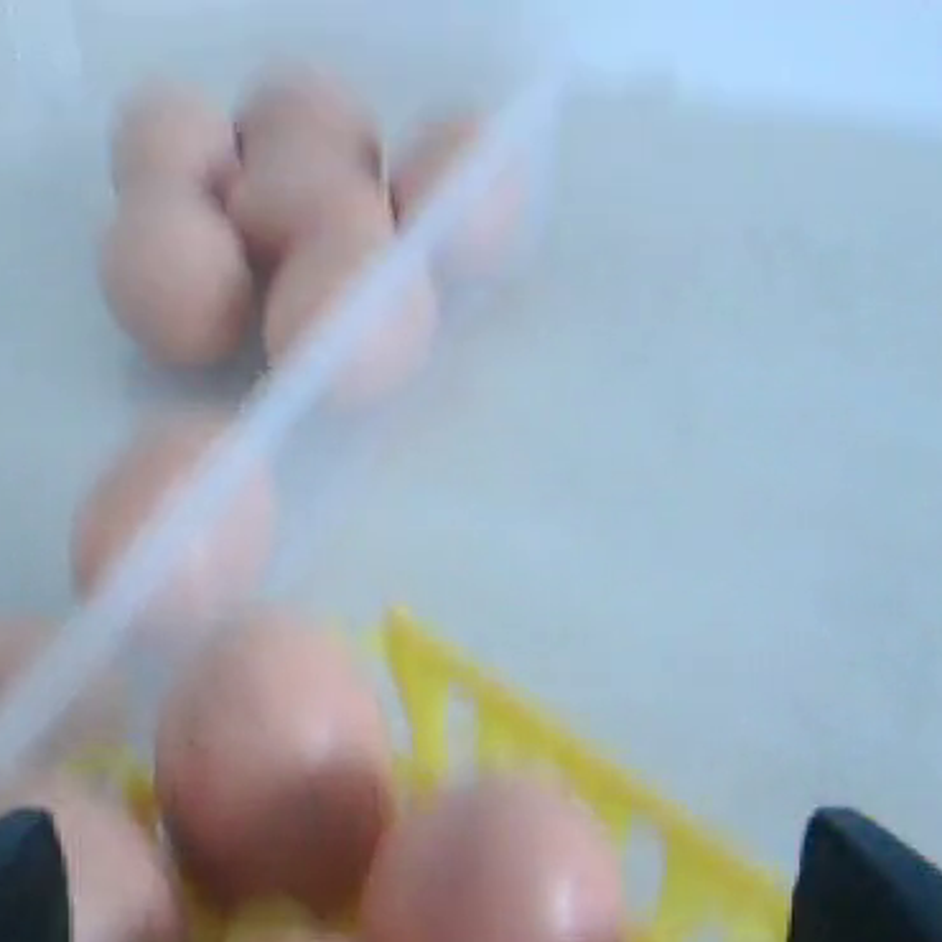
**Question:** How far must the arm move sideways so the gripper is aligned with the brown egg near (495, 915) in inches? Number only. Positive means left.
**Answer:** -0.3

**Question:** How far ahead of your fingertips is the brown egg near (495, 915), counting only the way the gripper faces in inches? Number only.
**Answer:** 1.7

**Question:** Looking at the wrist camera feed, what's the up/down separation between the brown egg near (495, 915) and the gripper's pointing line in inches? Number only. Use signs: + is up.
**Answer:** -1.4

